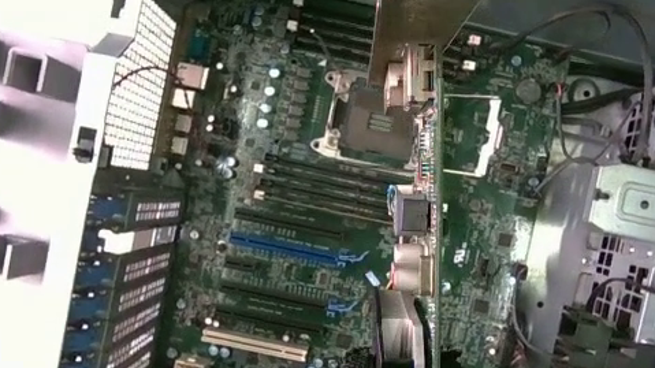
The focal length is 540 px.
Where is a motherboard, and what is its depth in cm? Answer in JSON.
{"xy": [289, 153], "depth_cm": 44.0}
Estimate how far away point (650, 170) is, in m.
0.369
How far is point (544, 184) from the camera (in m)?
0.411
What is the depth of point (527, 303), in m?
0.461
